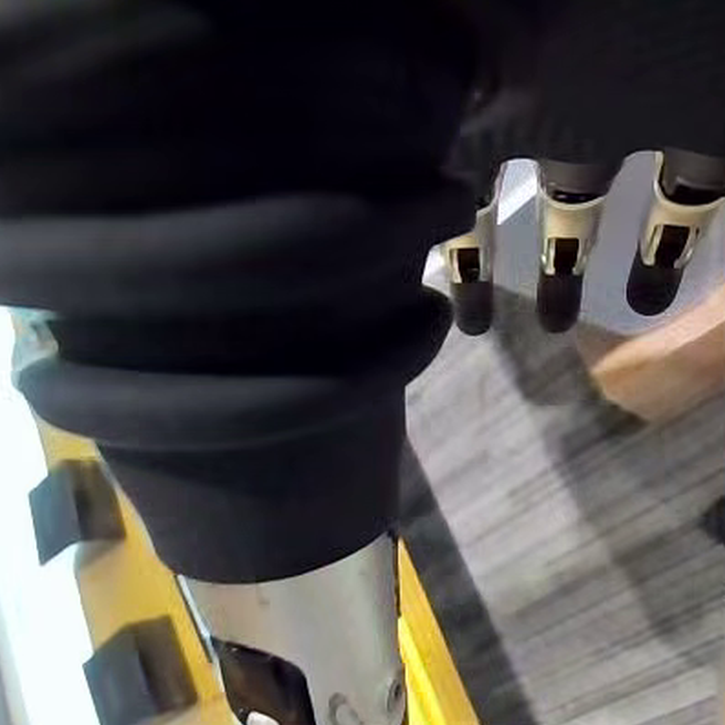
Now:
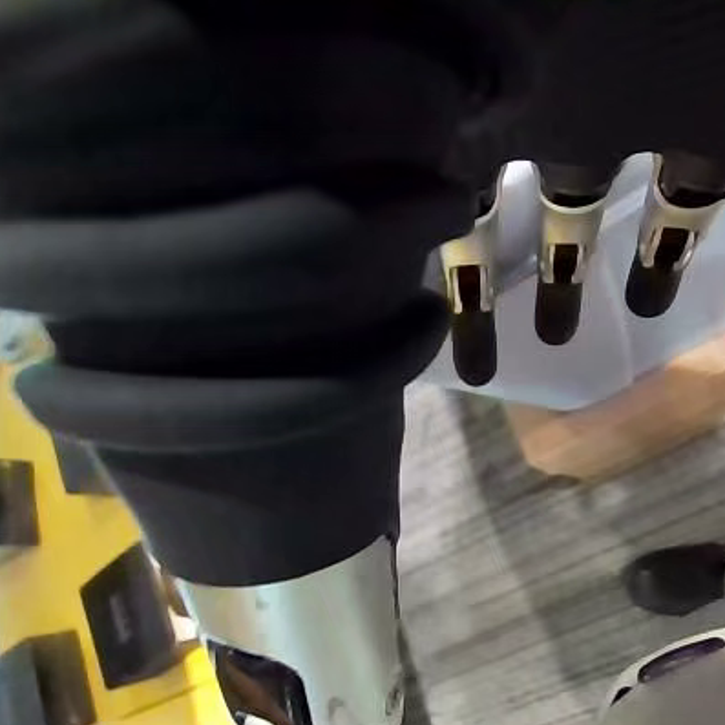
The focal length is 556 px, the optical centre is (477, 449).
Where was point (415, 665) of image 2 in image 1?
[495, 626]
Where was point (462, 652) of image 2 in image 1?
[543, 609]
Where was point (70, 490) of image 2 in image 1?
hidden
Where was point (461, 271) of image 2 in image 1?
on the gripper
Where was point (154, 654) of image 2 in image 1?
hidden
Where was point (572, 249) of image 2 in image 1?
on the gripper
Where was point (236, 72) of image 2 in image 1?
on the gripper
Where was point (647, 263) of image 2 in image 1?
on the gripper
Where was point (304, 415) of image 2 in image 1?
on the gripper
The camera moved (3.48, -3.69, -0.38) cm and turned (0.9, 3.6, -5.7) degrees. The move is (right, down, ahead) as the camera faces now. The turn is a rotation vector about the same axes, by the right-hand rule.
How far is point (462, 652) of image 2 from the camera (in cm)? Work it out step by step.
Match in image 1: (543, 609)
Lens distortion: small
Corrected for the turn = (543, 609) rotated by (-0.9, -3.6, 5.7) degrees = (491, 622)
Disparity in y = 622 - 652 = -30 px
Pixels from centre = 622 - 449 = 173 px
Depth = (focal length * move down - pixels from centre * move ahead) / disparity = (556 * (-3.69) - 173 * (-0.38)) / (-30) = (-2051.64 - (-65.74)) / (-30) = -1985.9 / (-30) = 66.2 cm
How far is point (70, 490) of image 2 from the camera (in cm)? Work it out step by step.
Match in image 1: hidden, so can't triangulate
Depth ≈ 56.1 cm
